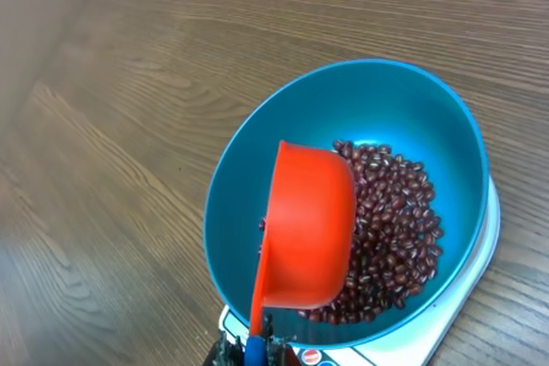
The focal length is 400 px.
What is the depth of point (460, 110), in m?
0.19
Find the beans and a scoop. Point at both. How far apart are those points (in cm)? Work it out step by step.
Beans: pixel (397, 233), depth ≈ 24.2 cm
Scoop: pixel (304, 233), depth ≈ 13.5 cm
Gap in the image plane ≈ 6.8 cm
Depth gap = 24.2 − 13.5 = 10.7 cm
Straight-line distance = √(gap in the image plane² + depth gap²) = √(6.8² + 10.7²) = 12.7 cm
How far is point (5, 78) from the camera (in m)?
0.77
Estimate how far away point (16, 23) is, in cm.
73.6
